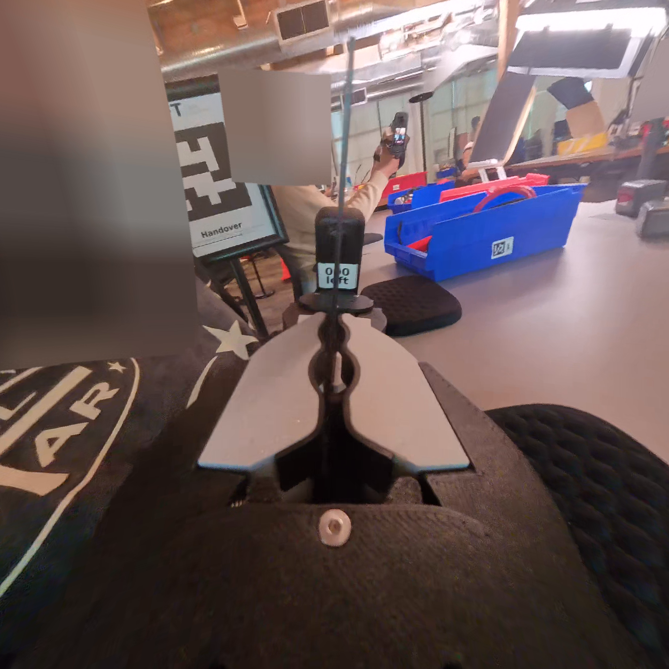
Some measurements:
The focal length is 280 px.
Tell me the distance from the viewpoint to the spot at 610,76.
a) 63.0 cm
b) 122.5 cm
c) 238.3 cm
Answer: a
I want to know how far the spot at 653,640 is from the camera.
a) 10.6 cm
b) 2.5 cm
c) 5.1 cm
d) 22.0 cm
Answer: a
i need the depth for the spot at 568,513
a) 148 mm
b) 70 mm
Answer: a
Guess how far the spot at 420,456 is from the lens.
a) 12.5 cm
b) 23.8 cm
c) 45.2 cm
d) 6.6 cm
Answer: d
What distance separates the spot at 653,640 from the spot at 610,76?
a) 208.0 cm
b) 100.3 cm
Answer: b
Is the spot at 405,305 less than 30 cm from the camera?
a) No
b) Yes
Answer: a
